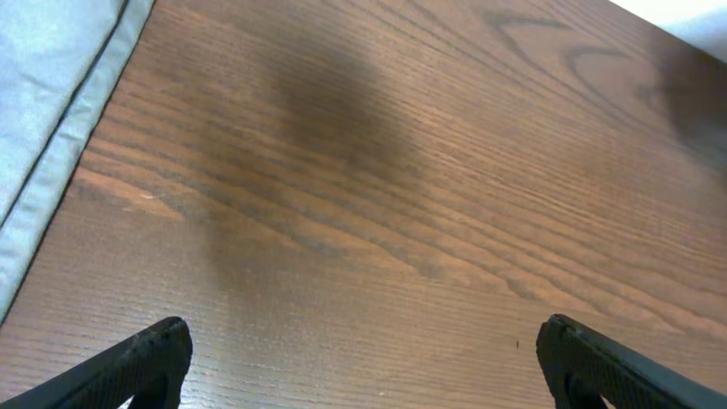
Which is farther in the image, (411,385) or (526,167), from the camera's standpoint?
(526,167)

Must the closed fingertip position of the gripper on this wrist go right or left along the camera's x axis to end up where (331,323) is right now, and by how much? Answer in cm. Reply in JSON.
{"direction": "left", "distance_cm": 2.3}

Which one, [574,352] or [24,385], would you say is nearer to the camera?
[574,352]

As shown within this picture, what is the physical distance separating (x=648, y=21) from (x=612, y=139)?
0.18m

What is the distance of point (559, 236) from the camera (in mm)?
321

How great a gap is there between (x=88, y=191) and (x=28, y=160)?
30mm

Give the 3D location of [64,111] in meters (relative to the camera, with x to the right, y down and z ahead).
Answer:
(-0.174, -0.054, 0.209)

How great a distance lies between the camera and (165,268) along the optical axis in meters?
0.22

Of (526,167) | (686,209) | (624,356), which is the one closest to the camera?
(624,356)

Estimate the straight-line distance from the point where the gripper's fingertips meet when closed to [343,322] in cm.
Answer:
15.7

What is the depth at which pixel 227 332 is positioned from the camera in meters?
0.22

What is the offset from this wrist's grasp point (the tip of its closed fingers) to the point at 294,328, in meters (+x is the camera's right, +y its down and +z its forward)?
(-0.045, 0.045, 0.139)

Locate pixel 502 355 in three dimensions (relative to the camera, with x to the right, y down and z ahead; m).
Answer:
(0.103, 0.114, 0.280)

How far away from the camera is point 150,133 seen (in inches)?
8.95

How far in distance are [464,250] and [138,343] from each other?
24.4 centimetres

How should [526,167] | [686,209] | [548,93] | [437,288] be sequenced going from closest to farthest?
[437,288] → [526,167] → [548,93] → [686,209]

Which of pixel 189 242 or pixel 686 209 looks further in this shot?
pixel 686 209

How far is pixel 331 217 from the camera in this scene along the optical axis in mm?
256

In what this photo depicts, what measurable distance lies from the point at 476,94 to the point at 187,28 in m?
0.23

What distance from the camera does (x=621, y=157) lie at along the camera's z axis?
1.213 ft

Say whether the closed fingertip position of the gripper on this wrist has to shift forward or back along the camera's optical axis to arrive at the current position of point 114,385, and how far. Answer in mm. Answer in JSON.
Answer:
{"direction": "back", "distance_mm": 28}

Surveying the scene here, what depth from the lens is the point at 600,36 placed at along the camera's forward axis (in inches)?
15.56

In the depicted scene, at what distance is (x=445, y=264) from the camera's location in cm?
27.9

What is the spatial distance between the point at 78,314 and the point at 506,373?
282mm

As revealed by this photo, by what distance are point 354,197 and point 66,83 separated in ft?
0.60

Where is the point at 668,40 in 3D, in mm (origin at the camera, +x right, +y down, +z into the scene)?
(361, -198, 438)

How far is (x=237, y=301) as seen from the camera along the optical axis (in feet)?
0.74
